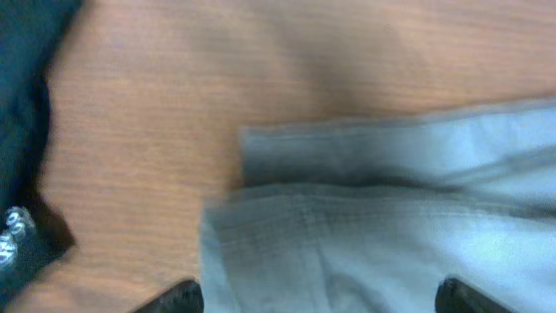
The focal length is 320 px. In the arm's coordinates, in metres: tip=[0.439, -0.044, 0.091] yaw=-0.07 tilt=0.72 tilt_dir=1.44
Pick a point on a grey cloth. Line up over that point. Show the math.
Grey cloth: at (491, 203)
Where the gripper would land: (308, 280)
Error right in the picture ≈ 0.116 m
Error up in the picture ≈ 0.048 m
Picture right, in the arm's axes = (cos(yaw), sin(yaw)) = (cos(-0.07), sin(-0.07)) = (0.998, -0.070)
Picture up, in the arm's axes = (-sin(yaw), cos(yaw)) = (0.070, 0.998)
Move = error right * picture right + error up * picture up = 0.116 * (0.998, -0.070) + 0.048 * (0.070, 0.998) = (0.119, 0.040) m
Goal = tip + move = (0.439, -0.044) + (0.119, 0.040) = (0.558, -0.004) m
Length of the move = sqrt(0.119^2 + 0.040^2) = 0.126 m
Lined up to begin with (within 0.02 m)? 0.126 >= 0.02, so no
